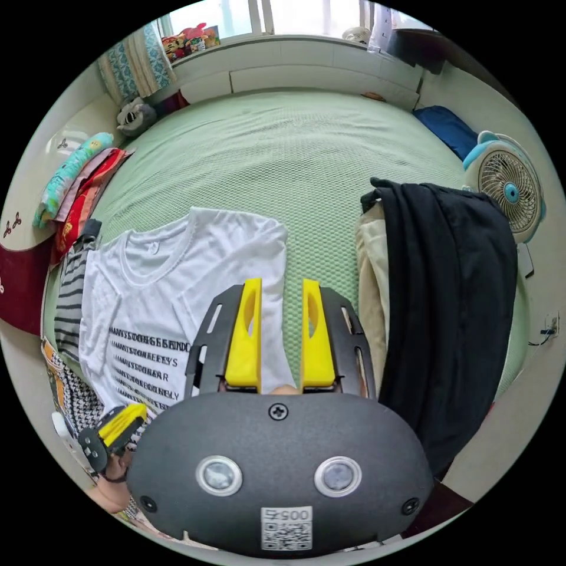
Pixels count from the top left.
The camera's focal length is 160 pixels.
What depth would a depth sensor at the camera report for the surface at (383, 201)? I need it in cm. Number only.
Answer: 12.4
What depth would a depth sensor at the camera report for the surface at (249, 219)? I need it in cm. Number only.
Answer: 25.2
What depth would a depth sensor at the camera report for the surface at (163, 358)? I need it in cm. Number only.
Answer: 20.5
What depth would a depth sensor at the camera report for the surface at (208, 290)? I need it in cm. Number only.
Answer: 22.7
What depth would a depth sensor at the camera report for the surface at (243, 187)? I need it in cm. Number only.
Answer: 27.4
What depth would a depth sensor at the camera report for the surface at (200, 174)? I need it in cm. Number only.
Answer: 29.8
